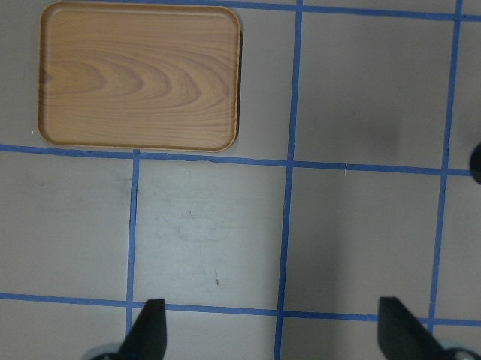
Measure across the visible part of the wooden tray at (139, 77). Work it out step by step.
Physical size ≈ 31.0 cm
Edge pixels: (39, 73), (239, 80)
Size in pixels = √((239 - 39)² + (80 - 73)²) = 200 px
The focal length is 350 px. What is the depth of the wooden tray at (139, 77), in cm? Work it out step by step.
Depth = focal length × physical size / size in pixels = 350 × 31.0 / 200 = 54.2 cm
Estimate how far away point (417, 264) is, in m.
0.547
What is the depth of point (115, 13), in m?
0.533
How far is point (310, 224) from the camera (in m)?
0.546
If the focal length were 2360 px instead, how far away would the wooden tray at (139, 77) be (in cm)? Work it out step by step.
Depth = focal length × physical size / size in pixels = 2360 × 31.0 / 200 = 365.8 cm
